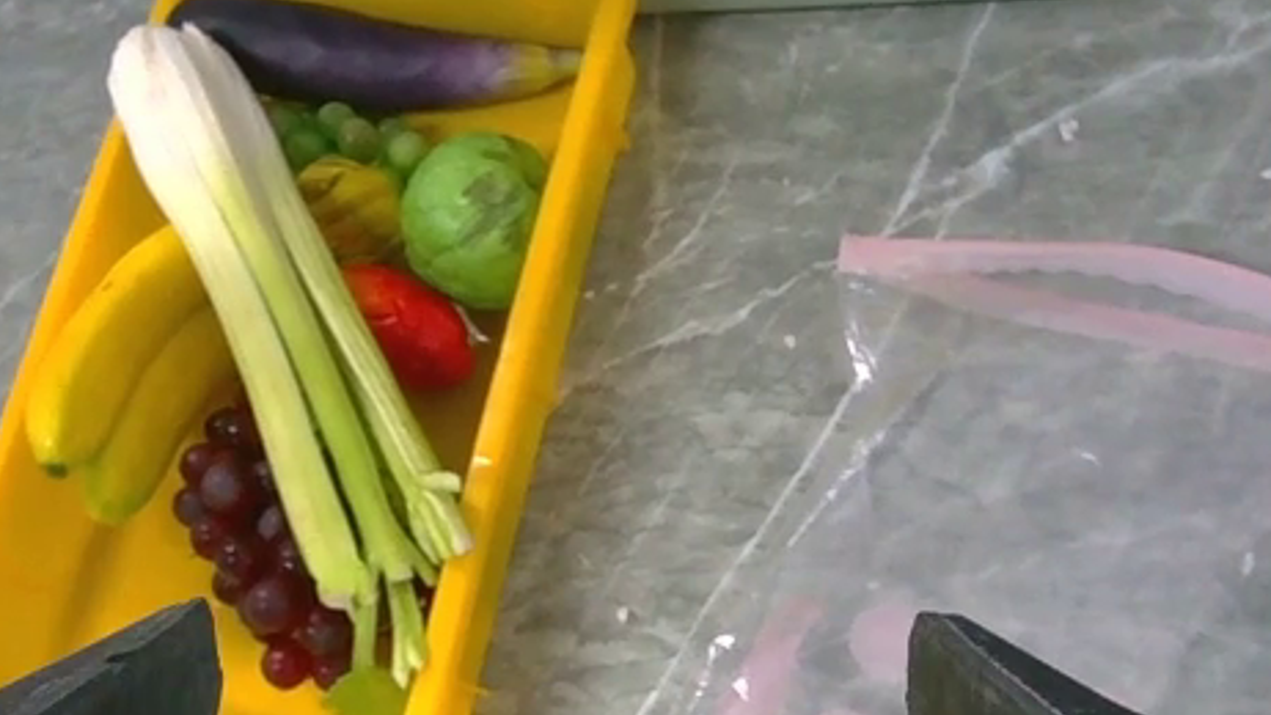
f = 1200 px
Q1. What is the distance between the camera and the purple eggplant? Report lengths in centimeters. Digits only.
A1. 55.1

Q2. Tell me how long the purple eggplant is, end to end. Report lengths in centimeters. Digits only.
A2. 15.5

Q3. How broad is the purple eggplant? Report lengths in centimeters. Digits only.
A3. 4.2

